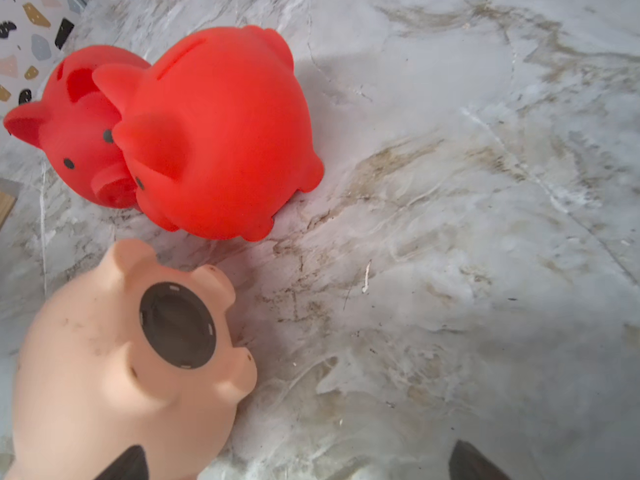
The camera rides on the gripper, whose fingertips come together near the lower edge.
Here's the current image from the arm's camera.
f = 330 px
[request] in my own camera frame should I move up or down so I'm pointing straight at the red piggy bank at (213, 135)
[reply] up
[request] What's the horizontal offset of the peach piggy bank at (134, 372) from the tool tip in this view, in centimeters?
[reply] left 6.4 cm
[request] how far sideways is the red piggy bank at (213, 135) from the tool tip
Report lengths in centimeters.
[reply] left 4.5 cm
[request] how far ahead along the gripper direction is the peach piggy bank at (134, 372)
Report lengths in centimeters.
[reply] 3.4 cm
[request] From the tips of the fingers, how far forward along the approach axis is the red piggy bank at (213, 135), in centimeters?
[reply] 11.4 cm
